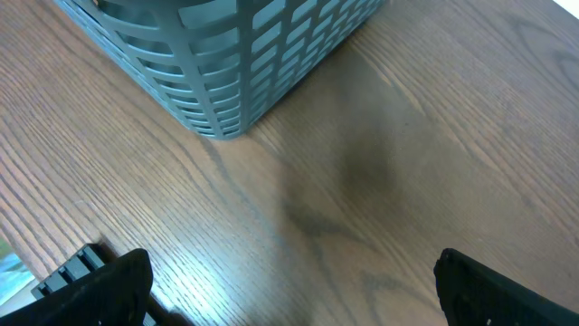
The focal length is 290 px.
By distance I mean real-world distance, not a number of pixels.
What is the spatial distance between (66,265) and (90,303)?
279mm

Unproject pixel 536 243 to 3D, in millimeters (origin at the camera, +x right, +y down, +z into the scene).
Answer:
(303, 98, 361)

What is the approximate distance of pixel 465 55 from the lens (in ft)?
1.41

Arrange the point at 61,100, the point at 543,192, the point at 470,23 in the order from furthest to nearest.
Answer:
the point at 470,23 → the point at 543,192 → the point at 61,100

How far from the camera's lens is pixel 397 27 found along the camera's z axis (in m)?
0.43

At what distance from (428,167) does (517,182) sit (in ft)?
0.41

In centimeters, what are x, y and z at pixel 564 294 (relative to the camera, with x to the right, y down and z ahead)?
(32.4, 15.6, 34.7)

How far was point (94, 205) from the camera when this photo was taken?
31.7cm

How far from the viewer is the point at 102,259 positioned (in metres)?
0.29

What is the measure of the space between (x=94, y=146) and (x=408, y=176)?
37.5 centimetres

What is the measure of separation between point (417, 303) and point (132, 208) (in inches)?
13.11

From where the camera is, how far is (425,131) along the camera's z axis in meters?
0.39

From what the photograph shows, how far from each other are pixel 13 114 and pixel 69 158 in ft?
0.28

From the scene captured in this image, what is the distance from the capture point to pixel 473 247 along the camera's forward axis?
351mm

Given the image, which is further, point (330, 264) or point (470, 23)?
point (470, 23)

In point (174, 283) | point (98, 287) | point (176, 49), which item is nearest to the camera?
point (98, 287)

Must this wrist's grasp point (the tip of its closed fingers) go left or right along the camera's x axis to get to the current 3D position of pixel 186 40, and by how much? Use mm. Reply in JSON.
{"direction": "left", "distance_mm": 50}

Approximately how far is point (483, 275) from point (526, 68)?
0.50 metres

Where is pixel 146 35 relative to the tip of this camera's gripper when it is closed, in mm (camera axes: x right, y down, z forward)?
(-70, -96, 46)

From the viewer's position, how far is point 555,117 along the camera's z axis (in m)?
0.42

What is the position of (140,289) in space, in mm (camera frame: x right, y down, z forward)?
(-47, 39, 91)

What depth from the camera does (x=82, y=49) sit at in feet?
1.20

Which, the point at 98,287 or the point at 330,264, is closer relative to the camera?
the point at 98,287

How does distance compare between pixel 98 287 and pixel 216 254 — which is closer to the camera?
pixel 98 287

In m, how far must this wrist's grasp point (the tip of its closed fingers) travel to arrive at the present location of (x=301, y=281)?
0.24

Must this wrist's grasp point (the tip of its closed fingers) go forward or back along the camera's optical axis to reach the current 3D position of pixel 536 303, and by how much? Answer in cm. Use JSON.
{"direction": "back", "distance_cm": 3.2}

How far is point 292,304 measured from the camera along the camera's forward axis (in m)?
0.31
